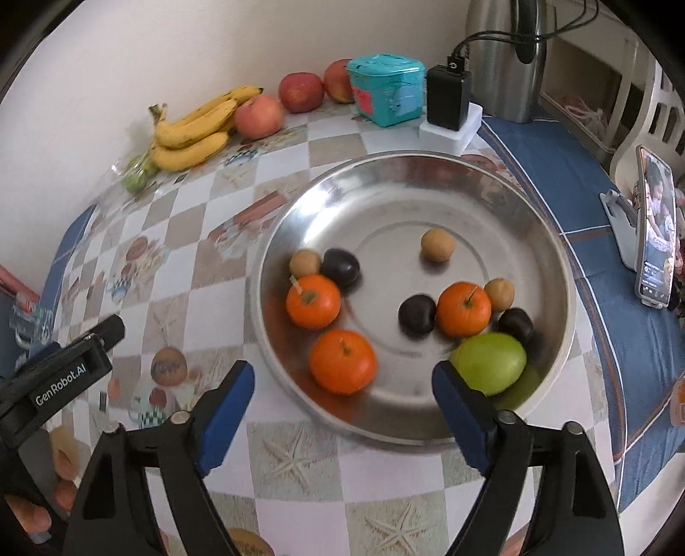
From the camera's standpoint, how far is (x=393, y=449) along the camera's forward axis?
0.12 meters

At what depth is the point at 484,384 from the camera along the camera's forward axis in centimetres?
12.6

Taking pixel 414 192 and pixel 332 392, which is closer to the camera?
pixel 332 392

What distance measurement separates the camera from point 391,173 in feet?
0.71

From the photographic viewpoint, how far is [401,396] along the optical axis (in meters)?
0.16

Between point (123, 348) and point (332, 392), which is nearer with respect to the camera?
point (332, 392)

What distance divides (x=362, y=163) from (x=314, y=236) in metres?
0.08

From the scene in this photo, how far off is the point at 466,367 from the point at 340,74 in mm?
406

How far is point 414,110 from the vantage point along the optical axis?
269mm

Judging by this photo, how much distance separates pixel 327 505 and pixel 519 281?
217 mm

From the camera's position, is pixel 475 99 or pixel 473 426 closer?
pixel 473 426

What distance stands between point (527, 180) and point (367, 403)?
275 mm

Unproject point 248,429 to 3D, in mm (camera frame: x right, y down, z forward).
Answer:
(-69, 100, 168)

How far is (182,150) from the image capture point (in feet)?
1.04

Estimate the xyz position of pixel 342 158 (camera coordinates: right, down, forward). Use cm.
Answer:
(0.1, -15.2, 26.6)

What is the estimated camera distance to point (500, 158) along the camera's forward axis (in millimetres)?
233

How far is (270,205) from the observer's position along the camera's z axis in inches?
10.01
